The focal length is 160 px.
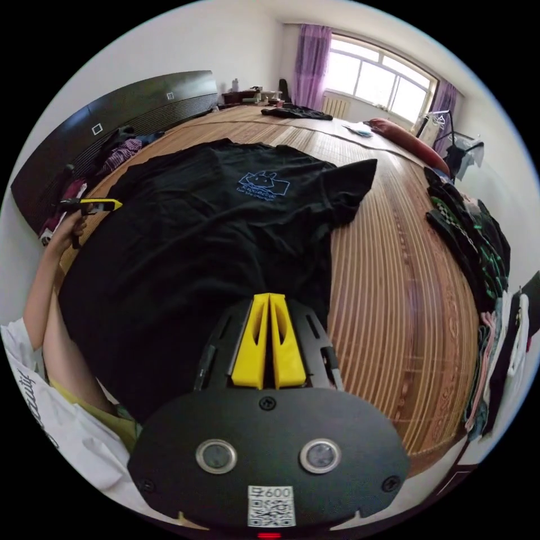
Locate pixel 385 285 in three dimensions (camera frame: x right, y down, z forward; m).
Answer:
(0.212, 0.026, 0.248)

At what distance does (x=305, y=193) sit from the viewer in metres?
0.364

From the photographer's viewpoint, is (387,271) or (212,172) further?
(212,172)

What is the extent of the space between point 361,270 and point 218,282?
0.826 ft

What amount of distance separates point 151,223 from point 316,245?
370mm

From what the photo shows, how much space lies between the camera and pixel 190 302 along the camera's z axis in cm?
22.9

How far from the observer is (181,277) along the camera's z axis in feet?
0.811

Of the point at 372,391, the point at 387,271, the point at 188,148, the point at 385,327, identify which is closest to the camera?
the point at 372,391

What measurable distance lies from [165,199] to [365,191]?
1.765 feet

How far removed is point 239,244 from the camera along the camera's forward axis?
10.90 inches

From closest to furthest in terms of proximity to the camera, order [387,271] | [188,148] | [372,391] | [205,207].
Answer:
[372,391] < [387,271] < [205,207] < [188,148]

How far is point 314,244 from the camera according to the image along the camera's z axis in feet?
0.919

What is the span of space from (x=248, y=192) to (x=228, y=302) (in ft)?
0.874

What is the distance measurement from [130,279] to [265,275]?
264 millimetres

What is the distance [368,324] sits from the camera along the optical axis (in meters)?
0.216

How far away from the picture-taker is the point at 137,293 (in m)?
0.230

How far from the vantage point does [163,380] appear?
17.0 centimetres

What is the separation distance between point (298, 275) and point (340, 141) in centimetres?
83.5

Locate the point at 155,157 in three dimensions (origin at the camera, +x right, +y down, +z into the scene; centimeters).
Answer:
(-52.8, -52.8, 52.0)

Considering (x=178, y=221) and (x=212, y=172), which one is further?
(x=212, y=172)

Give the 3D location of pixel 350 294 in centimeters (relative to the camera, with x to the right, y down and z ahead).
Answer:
(13.3, 4.0, 24.2)

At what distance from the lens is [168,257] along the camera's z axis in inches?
10.34
